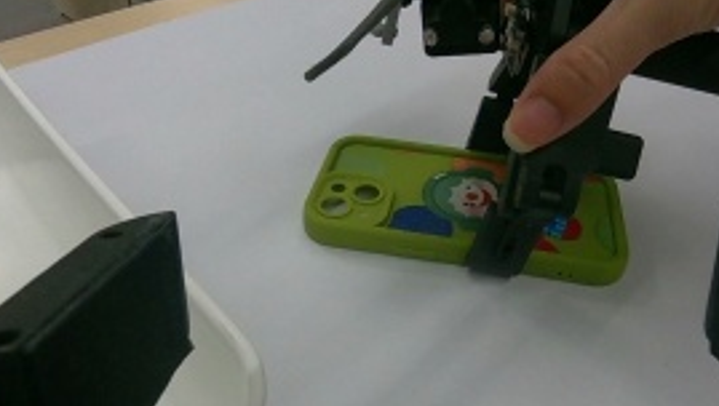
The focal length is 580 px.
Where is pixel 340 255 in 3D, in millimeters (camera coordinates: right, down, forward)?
(-8, 24, 269)

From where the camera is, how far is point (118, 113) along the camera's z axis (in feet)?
1.181

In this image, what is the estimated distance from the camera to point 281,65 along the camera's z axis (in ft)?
1.347

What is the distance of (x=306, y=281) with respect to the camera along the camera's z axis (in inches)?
10.05

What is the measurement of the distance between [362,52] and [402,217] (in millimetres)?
200

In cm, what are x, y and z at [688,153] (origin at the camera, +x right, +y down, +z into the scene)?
(19.8, -3.0, 33.3)

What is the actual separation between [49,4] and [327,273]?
90.28 inches

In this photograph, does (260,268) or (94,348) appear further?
(260,268)

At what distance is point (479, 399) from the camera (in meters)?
0.212

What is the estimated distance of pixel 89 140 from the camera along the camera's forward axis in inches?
13.30

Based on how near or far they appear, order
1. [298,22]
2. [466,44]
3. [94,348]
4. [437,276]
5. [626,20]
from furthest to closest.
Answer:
[298,22]
[437,276]
[466,44]
[626,20]
[94,348]

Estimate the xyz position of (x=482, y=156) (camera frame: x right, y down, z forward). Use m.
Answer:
(0.065, -0.025, 0.302)

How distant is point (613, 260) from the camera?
247 millimetres

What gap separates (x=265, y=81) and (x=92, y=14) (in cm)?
172.6

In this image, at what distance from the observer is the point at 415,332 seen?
0.235 meters

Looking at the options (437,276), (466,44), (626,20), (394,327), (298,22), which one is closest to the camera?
(626,20)

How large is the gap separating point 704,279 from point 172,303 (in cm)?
25.0

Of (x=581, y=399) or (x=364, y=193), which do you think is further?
(x=364, y=193)

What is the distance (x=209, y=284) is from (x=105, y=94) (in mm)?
187

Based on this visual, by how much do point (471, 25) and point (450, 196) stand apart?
0.321 ft

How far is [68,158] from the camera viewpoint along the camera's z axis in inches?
6.36

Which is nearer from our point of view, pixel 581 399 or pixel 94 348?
pixel 94 348

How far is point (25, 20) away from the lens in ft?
6.649
